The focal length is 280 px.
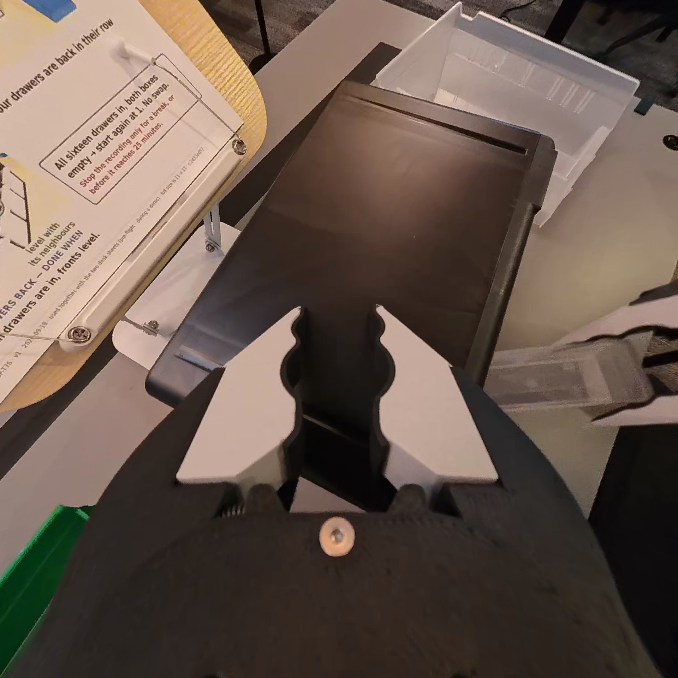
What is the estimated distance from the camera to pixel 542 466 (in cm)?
6.4

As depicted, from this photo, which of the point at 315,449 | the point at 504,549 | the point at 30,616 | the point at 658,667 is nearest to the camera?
the point at 504,549

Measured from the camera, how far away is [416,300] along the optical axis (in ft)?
0.513

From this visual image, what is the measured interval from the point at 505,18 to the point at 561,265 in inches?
90.72

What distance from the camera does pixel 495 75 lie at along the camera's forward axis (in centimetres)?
45.6

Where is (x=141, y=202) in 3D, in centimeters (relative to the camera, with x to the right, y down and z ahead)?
(-14.9, -10.3, 21.5)

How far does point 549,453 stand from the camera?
1.094ft

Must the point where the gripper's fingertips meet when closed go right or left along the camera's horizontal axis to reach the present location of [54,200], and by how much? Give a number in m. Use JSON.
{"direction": "left", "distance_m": 0.187}

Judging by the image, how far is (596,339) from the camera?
254mm

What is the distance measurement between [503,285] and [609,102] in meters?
0.484

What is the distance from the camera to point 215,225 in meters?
0.342

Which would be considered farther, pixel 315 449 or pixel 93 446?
pixel 93 446

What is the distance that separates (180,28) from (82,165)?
0.137 m

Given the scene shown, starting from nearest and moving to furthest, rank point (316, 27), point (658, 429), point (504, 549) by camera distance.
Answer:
point (504, 549), point (658, 429), point (316, 27)

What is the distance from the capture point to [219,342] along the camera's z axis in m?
0.151

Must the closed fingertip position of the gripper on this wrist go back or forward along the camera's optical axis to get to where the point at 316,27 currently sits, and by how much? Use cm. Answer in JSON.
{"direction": "forward", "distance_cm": 41.7}

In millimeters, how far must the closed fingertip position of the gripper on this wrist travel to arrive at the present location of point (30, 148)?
222

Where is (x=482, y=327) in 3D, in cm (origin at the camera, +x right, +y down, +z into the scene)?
(7.7, -0.6, 15.2)

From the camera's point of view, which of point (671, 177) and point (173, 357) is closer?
point (173, 357)

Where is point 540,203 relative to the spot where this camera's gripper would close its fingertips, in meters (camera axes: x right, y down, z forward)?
(0.124, -0.068, 0.024)

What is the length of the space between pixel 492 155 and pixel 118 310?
0.280 metres

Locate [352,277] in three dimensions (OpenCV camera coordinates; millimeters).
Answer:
(8, -35, 161)

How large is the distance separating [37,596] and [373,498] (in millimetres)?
334

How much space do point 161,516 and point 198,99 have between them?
0.301 metres

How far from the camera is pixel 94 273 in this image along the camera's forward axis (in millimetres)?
201

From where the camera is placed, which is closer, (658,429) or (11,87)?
(11,87)

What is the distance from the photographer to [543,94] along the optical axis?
436mm
